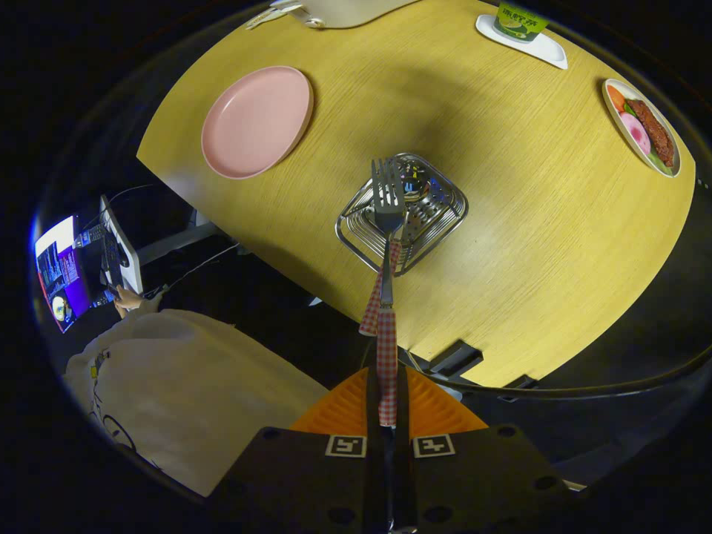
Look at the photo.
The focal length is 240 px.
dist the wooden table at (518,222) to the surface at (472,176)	80 mm
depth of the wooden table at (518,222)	226 mm
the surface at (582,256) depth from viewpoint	207 mm
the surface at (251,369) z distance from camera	215 mm
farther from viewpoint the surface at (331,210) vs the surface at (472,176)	the surface at (331,210)
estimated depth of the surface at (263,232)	337 mm
